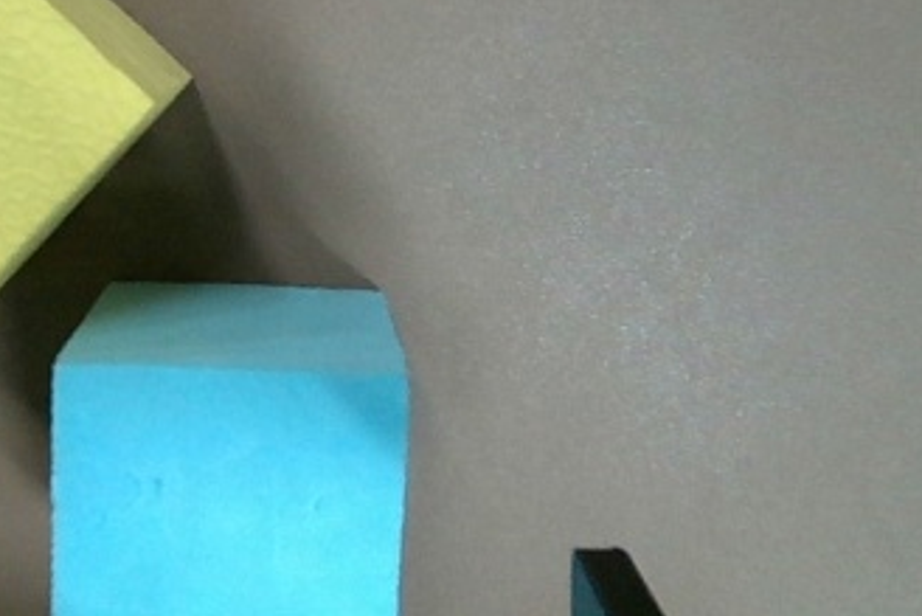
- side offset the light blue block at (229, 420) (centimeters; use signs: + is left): 0.6
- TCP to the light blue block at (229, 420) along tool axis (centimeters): 2.3
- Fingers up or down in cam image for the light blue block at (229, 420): up
